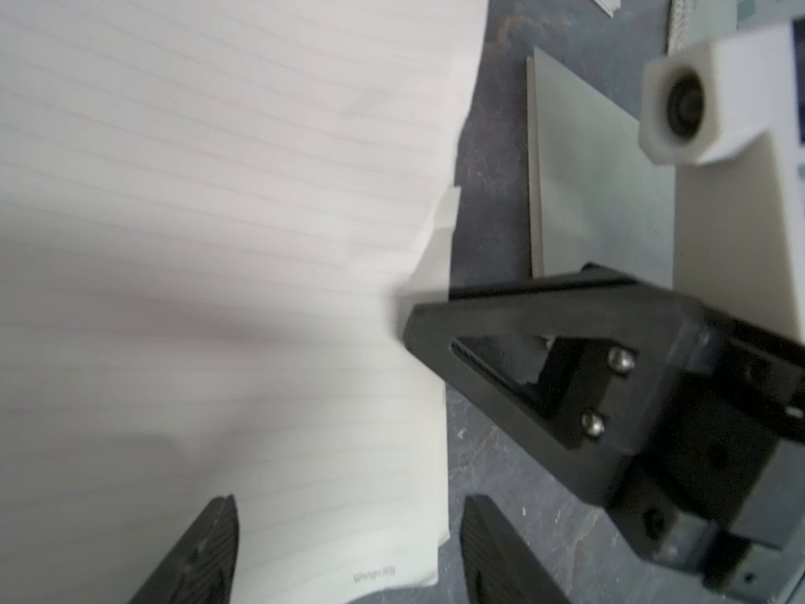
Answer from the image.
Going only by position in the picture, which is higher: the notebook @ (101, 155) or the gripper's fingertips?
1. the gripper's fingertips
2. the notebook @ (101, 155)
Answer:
2. the notebook @ (101, 155)
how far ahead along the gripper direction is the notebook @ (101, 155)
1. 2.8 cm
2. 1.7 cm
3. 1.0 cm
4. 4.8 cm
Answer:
4. 4.8 cm
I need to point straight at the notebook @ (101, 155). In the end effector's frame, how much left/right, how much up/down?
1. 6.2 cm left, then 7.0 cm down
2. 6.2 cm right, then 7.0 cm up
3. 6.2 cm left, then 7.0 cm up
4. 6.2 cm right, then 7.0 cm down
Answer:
3. 6.2 cm left, then 7.0 cm up
